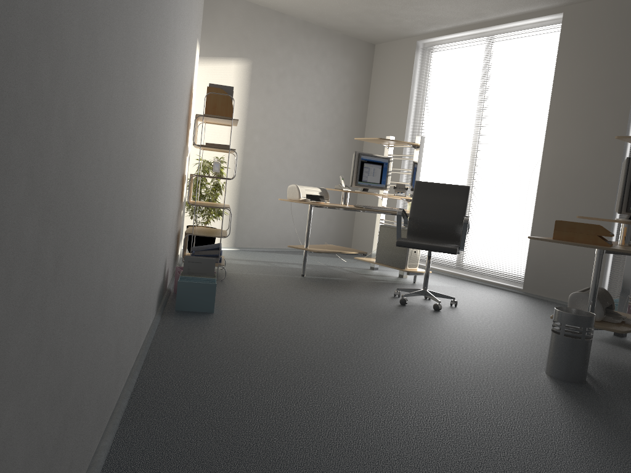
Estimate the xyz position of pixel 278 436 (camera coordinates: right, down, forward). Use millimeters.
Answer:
(-129, 703, 1922)

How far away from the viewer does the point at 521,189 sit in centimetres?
608

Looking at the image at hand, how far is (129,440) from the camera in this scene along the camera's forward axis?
1.78 meters

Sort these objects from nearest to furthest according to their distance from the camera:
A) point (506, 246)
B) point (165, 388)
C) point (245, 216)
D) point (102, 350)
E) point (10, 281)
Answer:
1. point (10, 281)
2. point (102, 350)
3. point (165, 388)
4. point (506, 246)
5. point (245, 216)

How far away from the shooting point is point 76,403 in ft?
4.28

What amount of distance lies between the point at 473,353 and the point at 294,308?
4.28ft

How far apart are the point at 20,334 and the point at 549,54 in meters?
6.08

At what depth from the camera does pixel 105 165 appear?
1380 mm

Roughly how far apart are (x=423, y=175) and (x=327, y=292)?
118 inches

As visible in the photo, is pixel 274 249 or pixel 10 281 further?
pixel 274 249

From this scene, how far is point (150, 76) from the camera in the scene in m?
2.05

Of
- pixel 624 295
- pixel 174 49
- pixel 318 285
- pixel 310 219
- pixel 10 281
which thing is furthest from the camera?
pixel 310 219

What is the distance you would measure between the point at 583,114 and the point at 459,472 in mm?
4606

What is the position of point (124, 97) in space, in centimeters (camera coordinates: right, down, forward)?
(-55, -40, 156)

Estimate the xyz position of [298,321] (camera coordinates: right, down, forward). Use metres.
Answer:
(-0.11, 0.56, 3.59)

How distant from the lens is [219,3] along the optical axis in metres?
6.29

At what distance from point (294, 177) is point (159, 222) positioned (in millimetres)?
4397

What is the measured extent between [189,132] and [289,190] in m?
1.12

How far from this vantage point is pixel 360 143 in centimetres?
785

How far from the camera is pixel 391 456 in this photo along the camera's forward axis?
1871 mm

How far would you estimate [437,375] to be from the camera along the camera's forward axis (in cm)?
279

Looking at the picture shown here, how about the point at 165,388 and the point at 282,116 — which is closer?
the point at 165,388

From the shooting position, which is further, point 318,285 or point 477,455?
point 318,285
